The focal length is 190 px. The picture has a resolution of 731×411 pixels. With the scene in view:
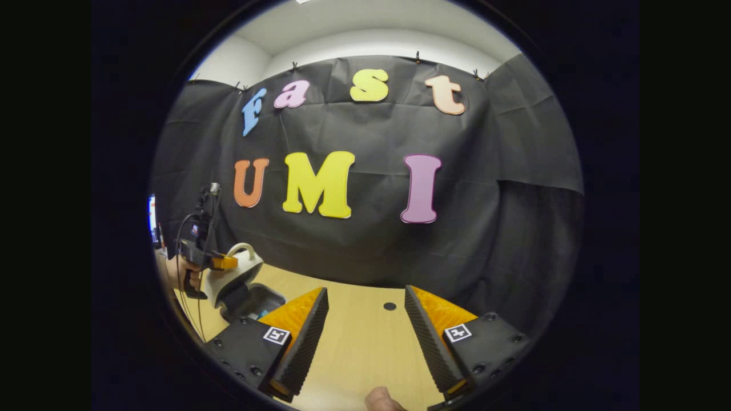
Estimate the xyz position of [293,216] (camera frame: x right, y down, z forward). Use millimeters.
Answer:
(-313, -34, 819)

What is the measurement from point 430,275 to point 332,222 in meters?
0.525

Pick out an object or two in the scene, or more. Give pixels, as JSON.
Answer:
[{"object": "suitcase", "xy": [243, 285]}]

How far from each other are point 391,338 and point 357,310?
0.663 feet

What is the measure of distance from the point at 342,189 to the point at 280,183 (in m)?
0.314

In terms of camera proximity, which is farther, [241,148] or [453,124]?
[241,148]

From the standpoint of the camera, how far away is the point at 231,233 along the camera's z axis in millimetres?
915

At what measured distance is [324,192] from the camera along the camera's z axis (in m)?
0.779

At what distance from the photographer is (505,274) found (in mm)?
672

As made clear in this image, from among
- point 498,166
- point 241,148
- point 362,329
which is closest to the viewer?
point 362,329

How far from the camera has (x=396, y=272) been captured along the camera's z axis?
0.813 metres

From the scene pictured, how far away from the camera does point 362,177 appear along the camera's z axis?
0.741 meters

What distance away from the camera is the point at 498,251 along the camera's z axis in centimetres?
72.8

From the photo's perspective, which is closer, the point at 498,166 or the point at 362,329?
the point at 362,329

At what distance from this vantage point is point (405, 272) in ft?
2.651

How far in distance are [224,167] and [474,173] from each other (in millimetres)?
1367

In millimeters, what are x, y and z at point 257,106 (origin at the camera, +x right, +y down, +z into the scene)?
(-611, -777, 769)

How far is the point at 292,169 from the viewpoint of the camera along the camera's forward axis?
2.588 ft
